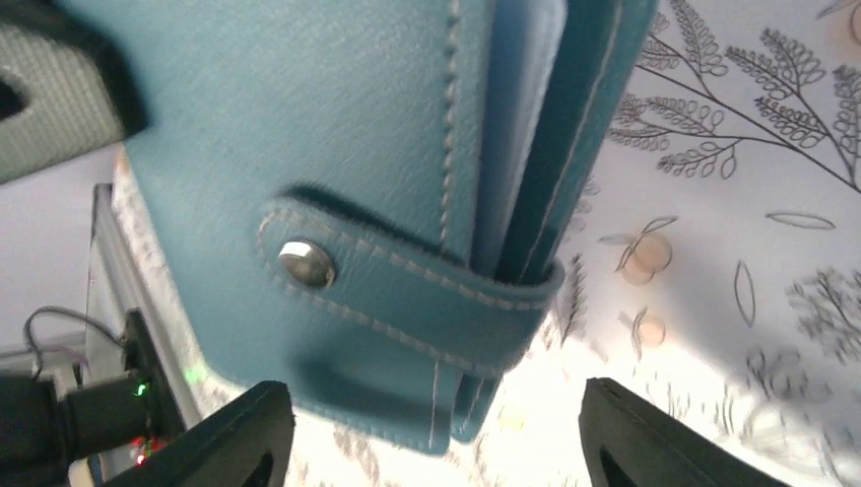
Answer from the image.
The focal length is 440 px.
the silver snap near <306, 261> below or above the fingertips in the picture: above
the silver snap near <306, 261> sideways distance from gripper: 22 millimeters left
